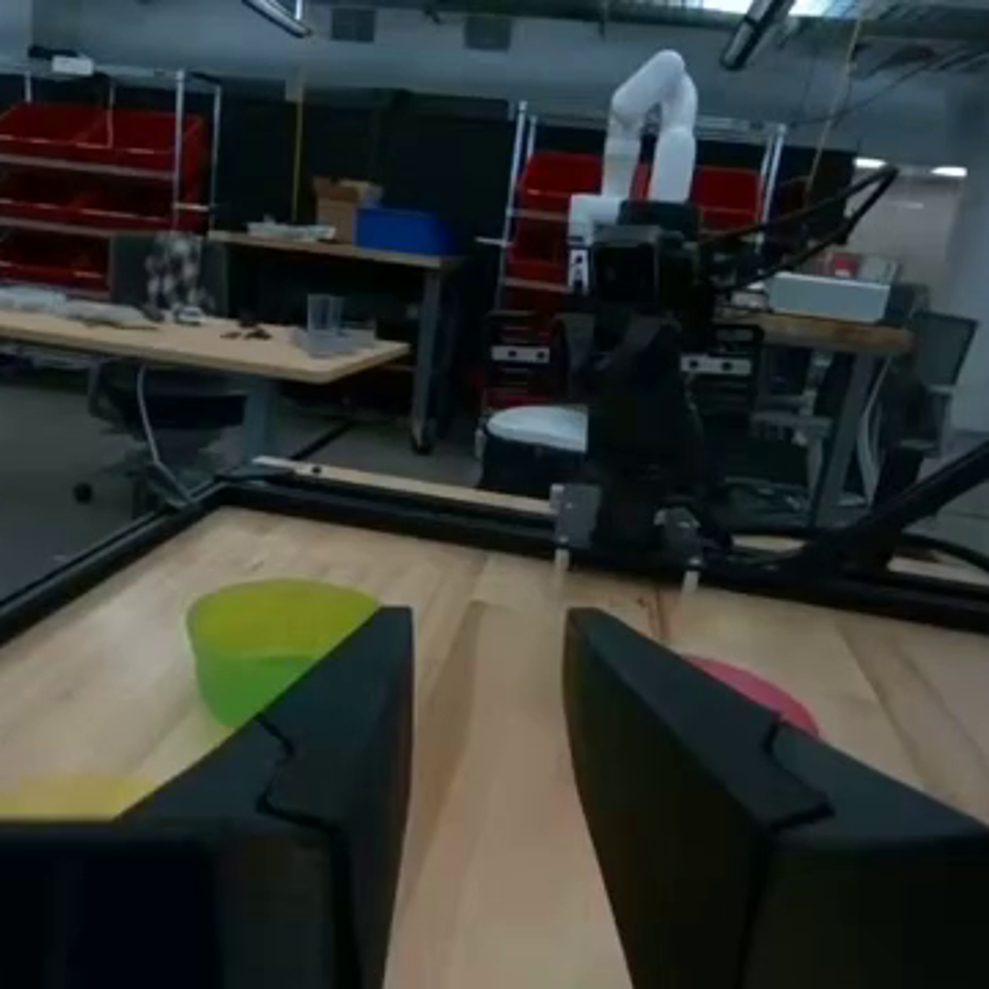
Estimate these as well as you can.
How far off is the yellow bowl at (262, 627) from whoever took this picture, in mm?
Answer:
536 millimeters or so.
to reach the yellow bowl at (262, 627) do the jaws go right?
Answer:
No.
